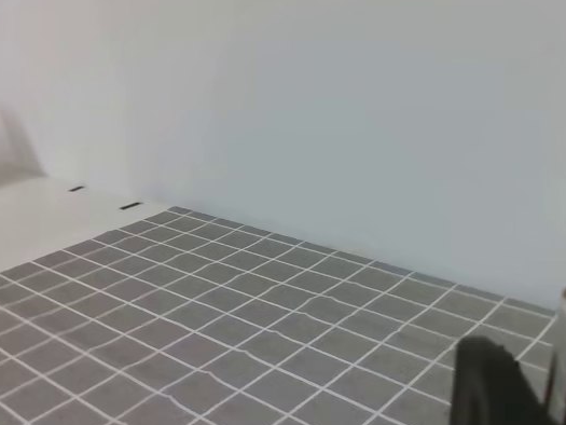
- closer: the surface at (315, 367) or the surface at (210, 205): The surface at (315, 367)
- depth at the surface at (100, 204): 947 mm
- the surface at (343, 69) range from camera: 636 mm
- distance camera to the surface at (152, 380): 493 mm
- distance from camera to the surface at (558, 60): 502 mm
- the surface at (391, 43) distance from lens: 592 mm
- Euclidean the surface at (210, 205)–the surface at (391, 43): 344 mm
